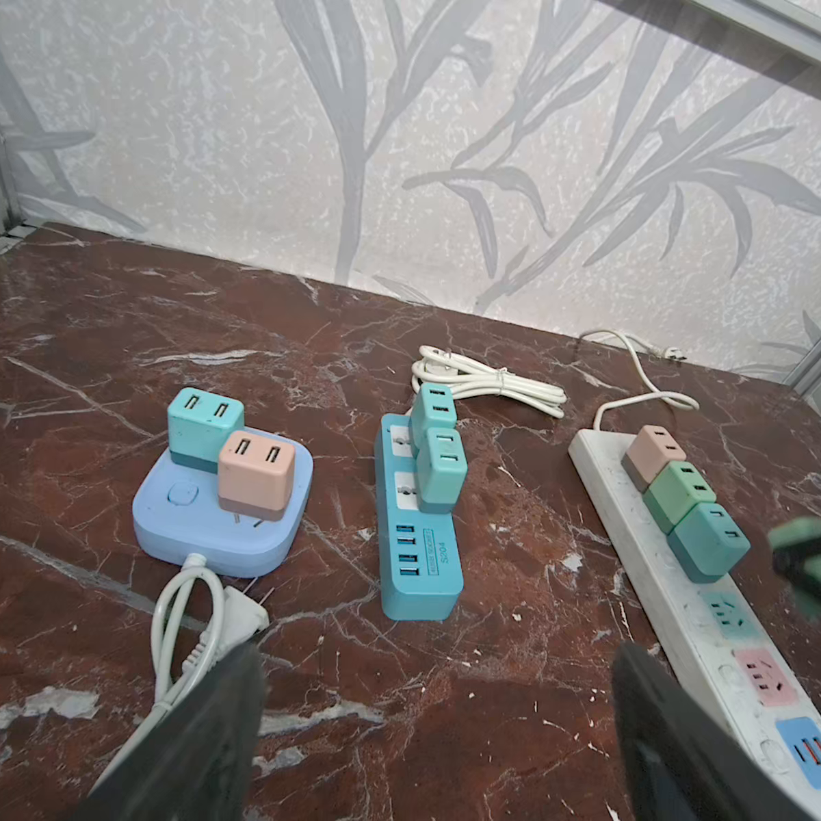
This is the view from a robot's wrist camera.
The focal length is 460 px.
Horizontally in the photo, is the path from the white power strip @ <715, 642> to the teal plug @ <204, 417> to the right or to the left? left
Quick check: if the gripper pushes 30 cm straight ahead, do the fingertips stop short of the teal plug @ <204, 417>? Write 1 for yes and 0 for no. 0
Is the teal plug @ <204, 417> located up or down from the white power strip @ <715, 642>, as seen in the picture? up
